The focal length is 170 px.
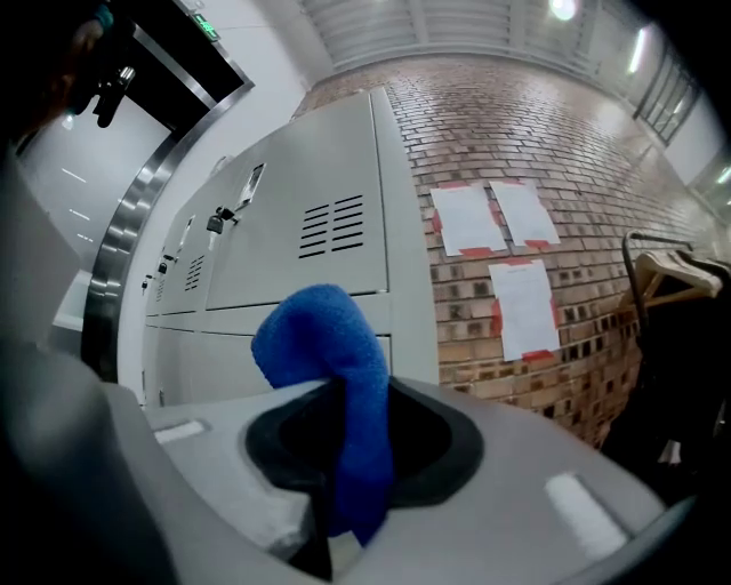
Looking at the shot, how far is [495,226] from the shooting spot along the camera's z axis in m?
0.51

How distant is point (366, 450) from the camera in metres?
0.08

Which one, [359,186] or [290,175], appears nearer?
[359,186]

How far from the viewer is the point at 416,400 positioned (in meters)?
0.07

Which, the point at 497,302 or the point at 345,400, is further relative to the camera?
the point at 497,302

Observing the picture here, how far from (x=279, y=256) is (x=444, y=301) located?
48.1cm

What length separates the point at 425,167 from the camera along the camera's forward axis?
0.65 meters

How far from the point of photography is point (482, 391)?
41.0 cm

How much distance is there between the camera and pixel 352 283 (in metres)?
0.14

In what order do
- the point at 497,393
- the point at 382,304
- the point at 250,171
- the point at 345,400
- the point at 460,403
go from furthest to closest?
the point at 497,393 > the point at 250,171 > the point at 382,304 > the point at 345,400 > the point at 460,403

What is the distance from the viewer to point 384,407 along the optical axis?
8.7cm

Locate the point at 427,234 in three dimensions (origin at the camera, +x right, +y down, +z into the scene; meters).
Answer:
(0.219, -0.202, 0.575)

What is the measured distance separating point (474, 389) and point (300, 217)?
1.933ft

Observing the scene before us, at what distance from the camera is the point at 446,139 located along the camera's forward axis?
2.194ft

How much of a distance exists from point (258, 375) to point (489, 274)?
62.0 cm

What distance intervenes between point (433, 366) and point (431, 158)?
91.2 cm

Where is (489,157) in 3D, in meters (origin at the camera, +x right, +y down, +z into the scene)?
(0.577, -0.630, 0.579)
